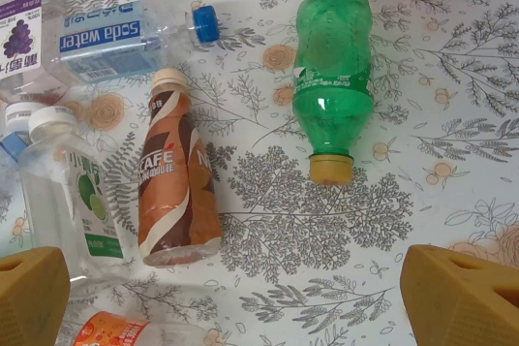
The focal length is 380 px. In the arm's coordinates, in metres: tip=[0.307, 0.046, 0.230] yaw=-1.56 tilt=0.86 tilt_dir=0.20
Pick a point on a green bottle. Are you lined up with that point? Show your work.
Green bottle: pixel (332, 79)
Spot straight below the gripper: (295, 275)
Error right in the picture ≈ 0.038 m
Error up in the picture ≈ 0.129 m
Picture right, in the arm's axes = (cos(yaw), sin(yaw)) = (cos(-1.56), sin(-1.56)) = (0.011, -1.000)
Picture up, in the arm's axes = (-sin(yaw), cos(yaw)) = (1.000, 0.011)
Move = error right × picture right + error up × picture up = 0.038 × (0.011, -1.000) + 0.129 × (1.000, 0.011) = (0.129, -0.037) m
Target = tip + move = (0.307, 0.046) + (0.129, -0.037) = (0.436, 0.009) m
Distance to move = √(0.129² + (-0.037)²) = 0.134 m
Lined up (within 0.02 m)? 0.134 ≥ 0.02, so no
